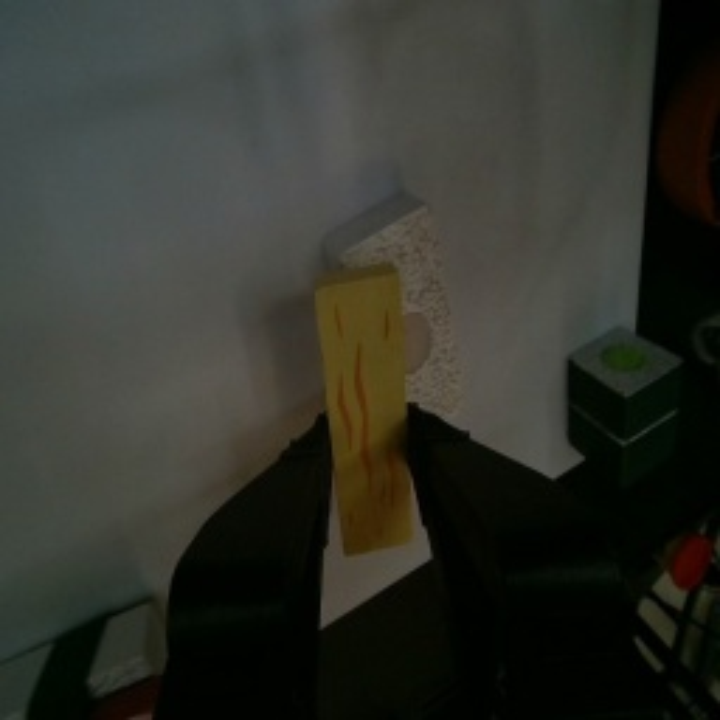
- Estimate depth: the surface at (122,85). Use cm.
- 12.7 cm.
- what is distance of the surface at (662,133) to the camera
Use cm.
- 18.4 cm.
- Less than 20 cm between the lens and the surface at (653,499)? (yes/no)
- No.
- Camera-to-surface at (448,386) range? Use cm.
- 17.3 cm.
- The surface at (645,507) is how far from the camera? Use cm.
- 26.8 cm.
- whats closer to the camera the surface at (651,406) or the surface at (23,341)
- The surface at (23,341).
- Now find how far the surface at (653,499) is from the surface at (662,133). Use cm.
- 16.8 cm.
